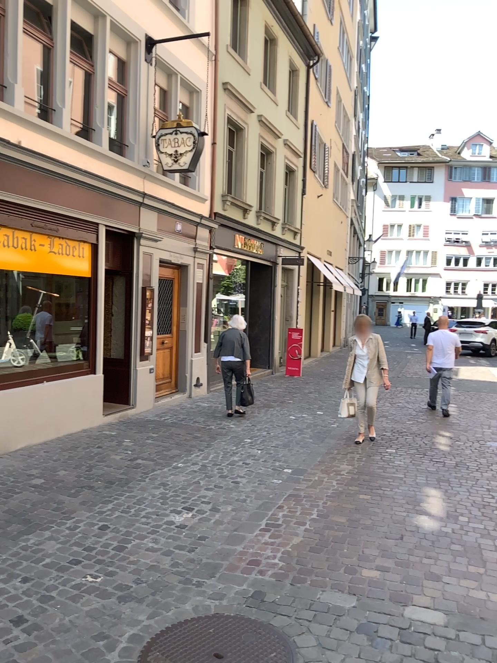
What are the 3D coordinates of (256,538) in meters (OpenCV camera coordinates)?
(0.05, 1.46, 3.86)

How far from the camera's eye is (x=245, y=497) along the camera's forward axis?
4.70 metres

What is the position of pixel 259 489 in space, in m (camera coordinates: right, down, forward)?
(0.08, 1.42, 4.90)

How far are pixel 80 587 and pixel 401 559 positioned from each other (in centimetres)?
198

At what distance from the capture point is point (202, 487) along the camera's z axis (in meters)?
4.92

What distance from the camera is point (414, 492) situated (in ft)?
16.1

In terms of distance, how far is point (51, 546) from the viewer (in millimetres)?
3600

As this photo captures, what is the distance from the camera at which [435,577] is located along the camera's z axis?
10.9 feet

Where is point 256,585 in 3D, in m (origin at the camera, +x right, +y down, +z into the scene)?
(0.04, 1.48, 3.21)

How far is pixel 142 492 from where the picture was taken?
4699mm

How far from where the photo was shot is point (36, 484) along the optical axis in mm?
4719

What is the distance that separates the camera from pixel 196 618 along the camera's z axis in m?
2.86

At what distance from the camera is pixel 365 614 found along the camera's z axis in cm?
292

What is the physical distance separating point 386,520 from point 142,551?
72.9 inches
